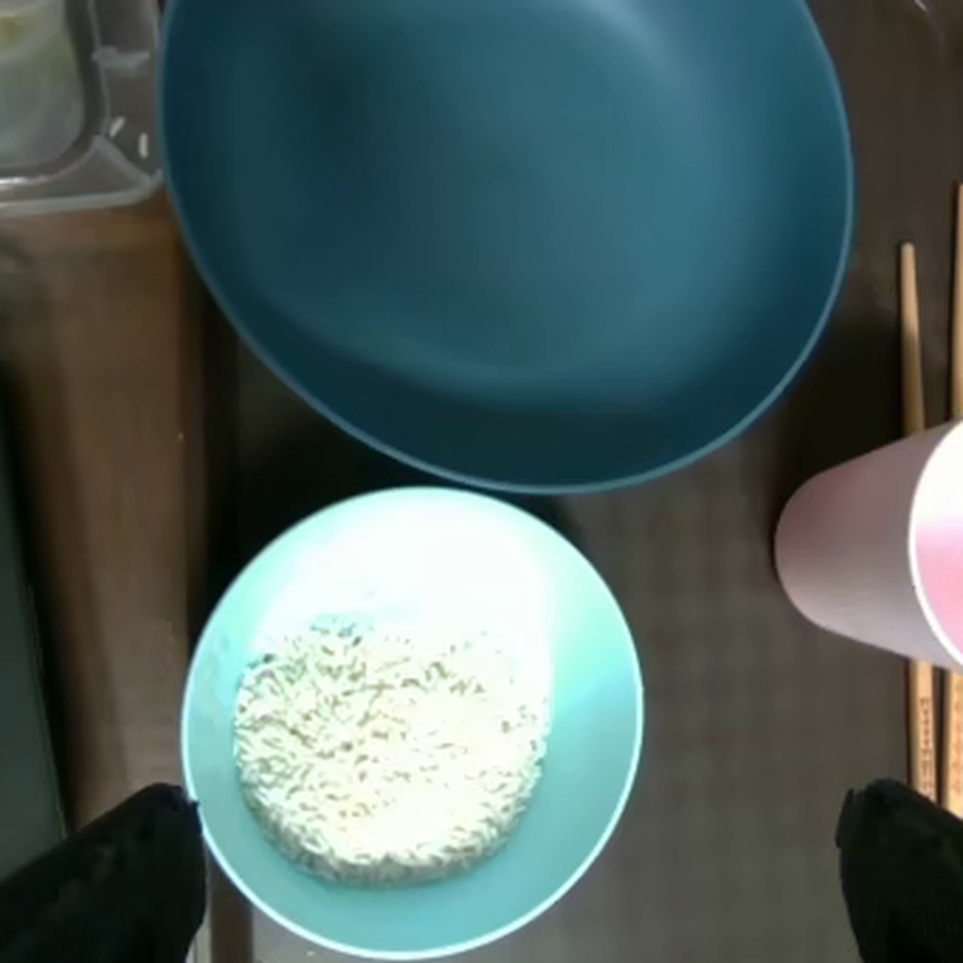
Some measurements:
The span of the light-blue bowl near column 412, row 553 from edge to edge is 11.9 centimeters.
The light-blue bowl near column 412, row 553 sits 27.0 centimeters from the camera.
